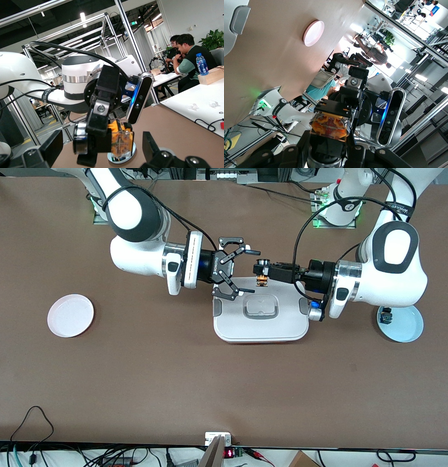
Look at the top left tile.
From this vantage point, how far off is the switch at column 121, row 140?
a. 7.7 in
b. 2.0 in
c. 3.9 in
a
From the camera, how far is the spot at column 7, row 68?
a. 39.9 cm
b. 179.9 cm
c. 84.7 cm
a
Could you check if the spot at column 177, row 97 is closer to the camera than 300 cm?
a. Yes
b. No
a
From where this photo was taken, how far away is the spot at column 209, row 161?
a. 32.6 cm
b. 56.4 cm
b
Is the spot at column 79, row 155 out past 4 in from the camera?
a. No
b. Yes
b
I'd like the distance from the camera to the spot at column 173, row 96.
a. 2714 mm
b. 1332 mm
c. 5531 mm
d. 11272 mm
b
